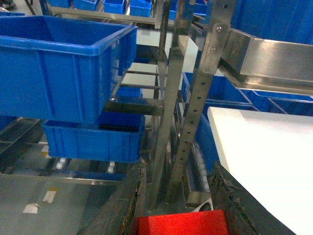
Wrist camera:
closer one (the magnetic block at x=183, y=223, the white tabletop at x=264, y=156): magnetic block
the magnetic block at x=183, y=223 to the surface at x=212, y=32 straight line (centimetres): 49.5
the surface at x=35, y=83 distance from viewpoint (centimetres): 38.3
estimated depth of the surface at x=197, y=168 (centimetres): 84.9
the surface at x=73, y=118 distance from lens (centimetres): 43.3
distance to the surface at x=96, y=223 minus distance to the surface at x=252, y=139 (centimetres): -36.9
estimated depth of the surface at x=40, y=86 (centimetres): 38.8
